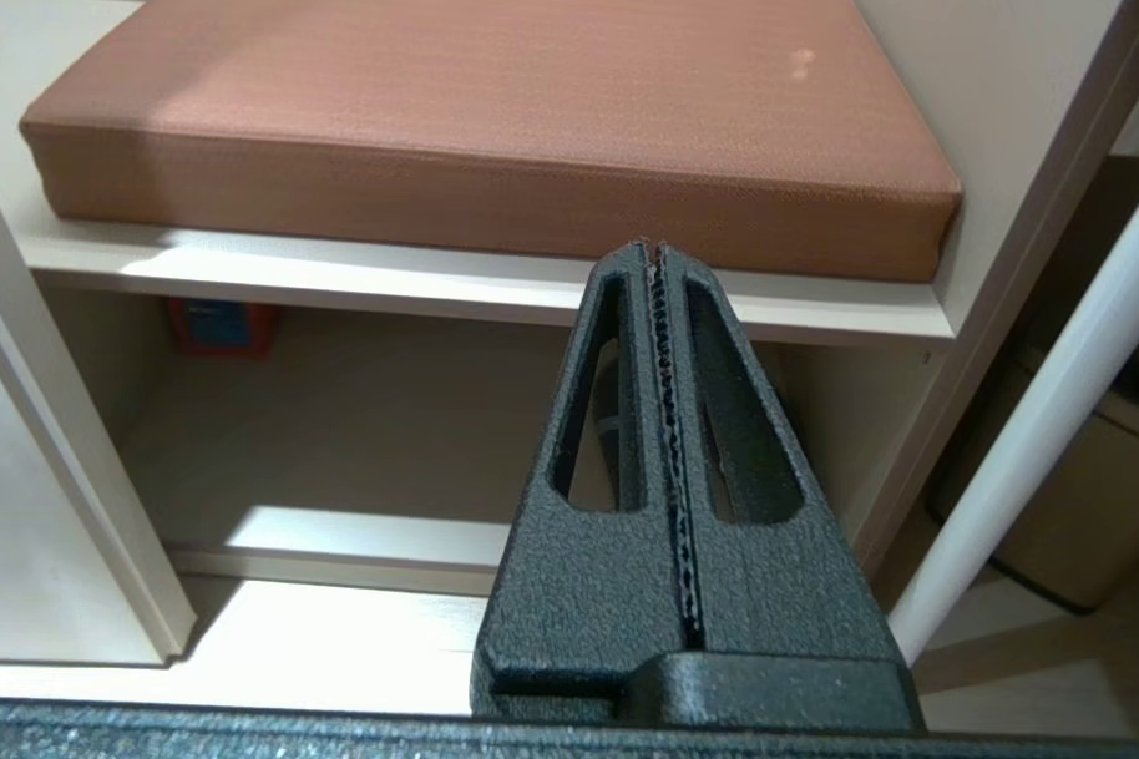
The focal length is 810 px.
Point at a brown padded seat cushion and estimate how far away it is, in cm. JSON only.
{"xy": [371, 90], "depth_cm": 60.6}
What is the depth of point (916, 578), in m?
0.68
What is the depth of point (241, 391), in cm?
94.5
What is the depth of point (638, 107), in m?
0.61
